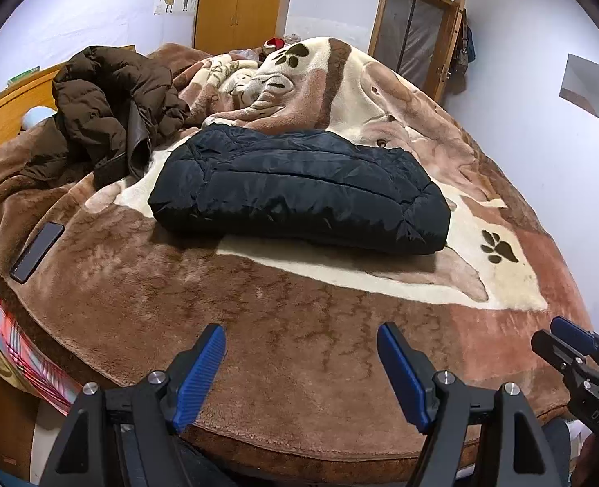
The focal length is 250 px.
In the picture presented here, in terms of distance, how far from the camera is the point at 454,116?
1.931 metres

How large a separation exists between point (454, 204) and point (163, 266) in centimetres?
66.3

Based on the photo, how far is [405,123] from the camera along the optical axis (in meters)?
0.738

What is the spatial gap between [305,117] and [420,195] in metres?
0.428

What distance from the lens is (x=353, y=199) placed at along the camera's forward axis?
1.154 ft

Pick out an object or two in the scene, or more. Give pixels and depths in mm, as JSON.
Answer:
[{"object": "folded black jacket", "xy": [299, 190], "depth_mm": 346}, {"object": "blanket", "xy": [303, 337], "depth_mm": 284}]

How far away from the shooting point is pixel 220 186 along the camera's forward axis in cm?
34.6

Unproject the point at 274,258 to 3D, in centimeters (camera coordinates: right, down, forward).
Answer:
(-3.7, 2.3, 37.5)

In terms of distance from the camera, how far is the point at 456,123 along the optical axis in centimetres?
83.7

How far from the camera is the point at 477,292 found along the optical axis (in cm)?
37.7

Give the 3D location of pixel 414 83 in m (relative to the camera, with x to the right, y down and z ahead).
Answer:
(1.345, -1.906, 2.313)

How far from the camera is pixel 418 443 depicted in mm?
187

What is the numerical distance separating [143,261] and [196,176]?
15.3cm

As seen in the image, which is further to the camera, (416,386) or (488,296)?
(488,296)

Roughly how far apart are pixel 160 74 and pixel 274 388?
2.387 feet

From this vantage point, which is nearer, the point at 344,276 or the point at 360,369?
the point at 360,369

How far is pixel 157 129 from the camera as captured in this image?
0.531m

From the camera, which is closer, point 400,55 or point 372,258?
point 372,258
